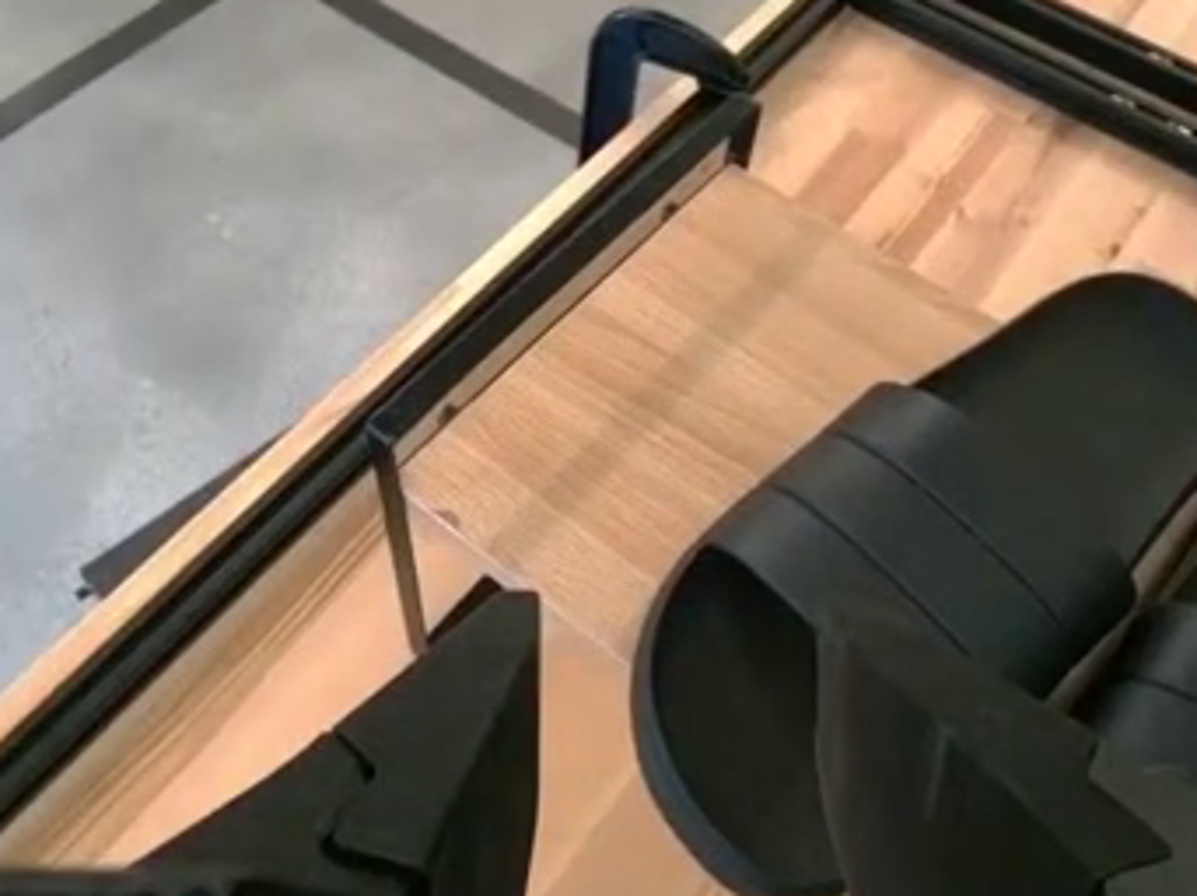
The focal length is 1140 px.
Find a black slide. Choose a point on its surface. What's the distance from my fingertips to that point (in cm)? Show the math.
Where the fingertips would meet: at (697, 653), depth ≈ 11.0 cm
Black slide: at (985, 491), depth ≈ 31.0 cm
Ahead = object depth − fingertip depth = 31.0 − 11.0 = 20.0 cm
Right of the fingertips ≈ 9.7 cm
Down from the fingertips ≈ -0.9 cm
Straight-line distance = √(ahead² + right² + down²) = √(20.0² + 9.7² + (-0.9)²) = 22.2 cm
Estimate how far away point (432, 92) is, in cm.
201.0
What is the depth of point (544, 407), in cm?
38.8
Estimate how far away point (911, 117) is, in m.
0.70
